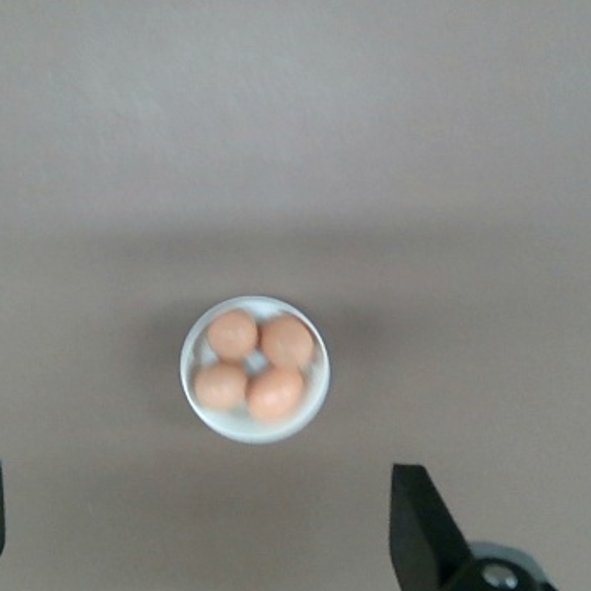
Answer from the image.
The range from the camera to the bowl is 54.9 cm.
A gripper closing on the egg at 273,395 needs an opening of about 4.6 cm.
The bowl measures 12.3 cm across.
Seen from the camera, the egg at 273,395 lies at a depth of 53.5 cm.
